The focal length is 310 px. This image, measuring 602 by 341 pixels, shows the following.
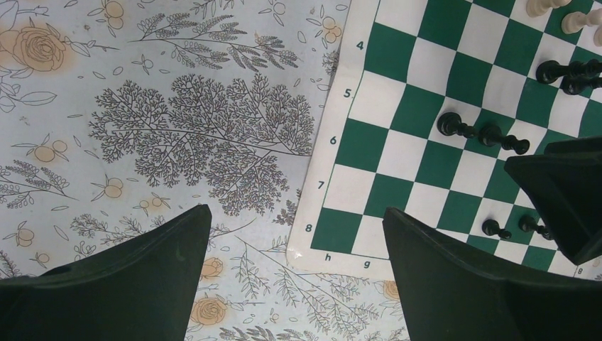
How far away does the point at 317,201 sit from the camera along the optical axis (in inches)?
9.75

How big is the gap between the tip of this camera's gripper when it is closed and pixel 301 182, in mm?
94

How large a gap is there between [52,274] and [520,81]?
0.327 metres

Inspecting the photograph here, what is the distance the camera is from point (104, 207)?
0.715 feet

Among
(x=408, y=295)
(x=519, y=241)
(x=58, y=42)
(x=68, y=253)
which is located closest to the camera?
(x=408, y=295)

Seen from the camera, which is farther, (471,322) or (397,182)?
(397,182)

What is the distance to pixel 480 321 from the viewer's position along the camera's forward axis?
2.74 inches

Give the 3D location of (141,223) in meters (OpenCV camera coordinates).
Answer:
(-0.120, 0.037, 0.226)

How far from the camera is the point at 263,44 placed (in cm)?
21.5

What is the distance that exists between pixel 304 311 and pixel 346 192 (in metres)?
0.113

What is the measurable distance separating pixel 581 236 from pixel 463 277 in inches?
6.14

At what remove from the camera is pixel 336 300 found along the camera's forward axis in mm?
274

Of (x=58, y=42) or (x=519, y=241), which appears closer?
(x=58, y=42)

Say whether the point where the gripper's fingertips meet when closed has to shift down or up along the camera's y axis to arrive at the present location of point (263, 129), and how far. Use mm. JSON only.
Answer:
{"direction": "up", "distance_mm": 52}

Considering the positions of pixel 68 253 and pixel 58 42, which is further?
pixel 68 253

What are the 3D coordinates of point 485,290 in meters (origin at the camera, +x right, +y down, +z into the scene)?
(0.041, 0.026, 0.068)

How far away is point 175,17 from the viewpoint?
20.1 centimetres

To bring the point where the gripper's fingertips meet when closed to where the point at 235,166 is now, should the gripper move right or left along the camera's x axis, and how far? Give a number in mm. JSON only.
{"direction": "left", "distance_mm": 48}

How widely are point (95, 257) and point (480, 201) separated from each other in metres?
0.295

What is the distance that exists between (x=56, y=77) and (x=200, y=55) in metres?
0.092

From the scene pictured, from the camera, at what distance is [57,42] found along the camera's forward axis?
19.1 cm

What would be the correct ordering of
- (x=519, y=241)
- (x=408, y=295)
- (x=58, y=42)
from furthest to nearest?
(x=519, y=241)
(x=58, y=42)
(x=408, y=295)

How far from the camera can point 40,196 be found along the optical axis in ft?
0.683

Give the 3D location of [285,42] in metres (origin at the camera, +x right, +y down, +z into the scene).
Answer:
(-0.012, -0.094, 0.217)

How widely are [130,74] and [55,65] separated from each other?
4.4cm

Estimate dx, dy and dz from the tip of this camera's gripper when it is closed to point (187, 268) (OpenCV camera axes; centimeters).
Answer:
(-4.2, 1.8, -3.2)

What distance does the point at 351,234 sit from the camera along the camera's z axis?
0.855 feet
